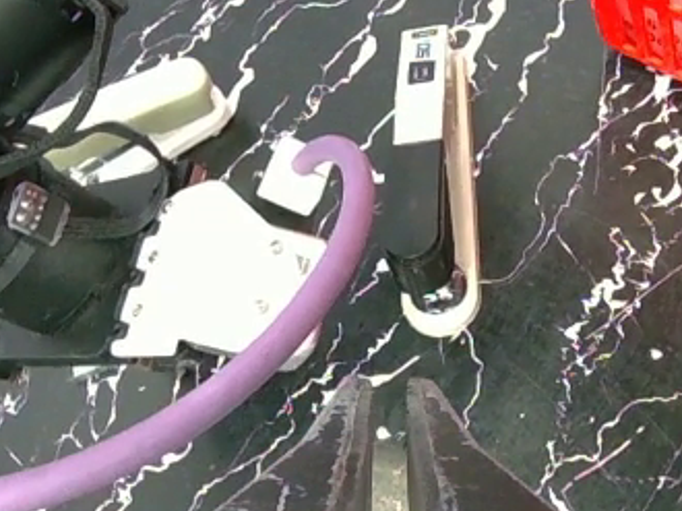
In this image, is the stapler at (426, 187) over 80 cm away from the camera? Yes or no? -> no
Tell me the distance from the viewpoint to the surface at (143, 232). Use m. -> Close to 0.295 m.
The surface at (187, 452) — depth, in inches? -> 15.6 in.
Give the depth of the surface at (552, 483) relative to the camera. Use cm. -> It's about 33.4 cm away.
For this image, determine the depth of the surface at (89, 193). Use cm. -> 30.2 cm from the camera.
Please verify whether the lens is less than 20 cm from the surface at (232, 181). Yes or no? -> no
